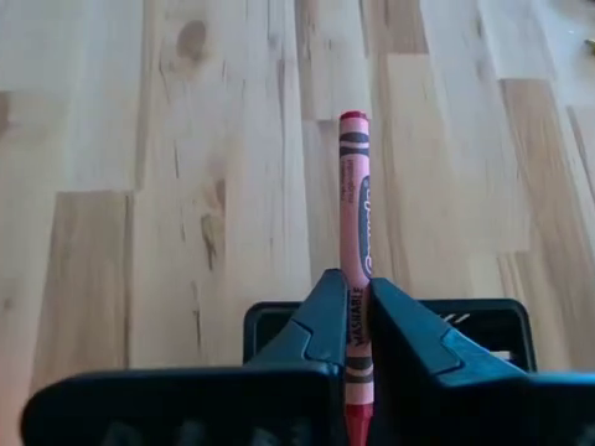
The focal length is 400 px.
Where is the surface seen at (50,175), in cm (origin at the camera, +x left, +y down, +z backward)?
(13.2, -2.6, -22.6)

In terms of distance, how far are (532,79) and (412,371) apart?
0.27 metres

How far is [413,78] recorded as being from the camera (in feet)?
0.84

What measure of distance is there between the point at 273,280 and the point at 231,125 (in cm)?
9.5

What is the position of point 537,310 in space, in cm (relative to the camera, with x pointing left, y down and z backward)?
(-13.2, 4.8, -21.1)

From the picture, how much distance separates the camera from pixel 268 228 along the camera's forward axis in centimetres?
22.0

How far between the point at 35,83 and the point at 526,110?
0.984 feet

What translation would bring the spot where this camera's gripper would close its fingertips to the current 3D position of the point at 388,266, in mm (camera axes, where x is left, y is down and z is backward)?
(-31, 5, -108)

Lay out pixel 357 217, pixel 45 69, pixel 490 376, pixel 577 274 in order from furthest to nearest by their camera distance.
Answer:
pixel 45 69, pixel 577 274, pixel 357 217, pixel 490 376

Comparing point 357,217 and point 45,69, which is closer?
point 357,217

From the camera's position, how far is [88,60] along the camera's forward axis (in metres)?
0.25

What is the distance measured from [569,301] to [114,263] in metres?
0.25

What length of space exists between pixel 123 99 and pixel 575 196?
277 millimetres

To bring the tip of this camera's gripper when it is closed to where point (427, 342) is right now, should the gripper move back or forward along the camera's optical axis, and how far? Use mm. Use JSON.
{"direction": "back", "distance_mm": 40}

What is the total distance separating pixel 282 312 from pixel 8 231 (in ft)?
0.52

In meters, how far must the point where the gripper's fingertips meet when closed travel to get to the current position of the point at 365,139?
0.04

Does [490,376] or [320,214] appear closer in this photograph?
[490,376]

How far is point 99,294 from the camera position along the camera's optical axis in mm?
207

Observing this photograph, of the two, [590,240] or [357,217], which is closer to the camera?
[357,217]

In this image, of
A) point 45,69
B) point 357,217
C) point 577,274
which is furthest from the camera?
point 45,69

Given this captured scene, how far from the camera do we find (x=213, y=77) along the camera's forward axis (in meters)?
0.25

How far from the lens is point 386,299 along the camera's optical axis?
0.09 metres

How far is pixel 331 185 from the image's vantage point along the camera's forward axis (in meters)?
0.23

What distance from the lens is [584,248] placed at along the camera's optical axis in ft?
0.73

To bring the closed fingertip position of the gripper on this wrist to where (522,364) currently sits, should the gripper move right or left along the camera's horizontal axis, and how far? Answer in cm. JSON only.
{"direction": "right", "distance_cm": 6.9}

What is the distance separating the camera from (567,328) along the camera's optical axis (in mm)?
208

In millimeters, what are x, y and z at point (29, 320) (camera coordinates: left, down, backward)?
(128, 47, -202)
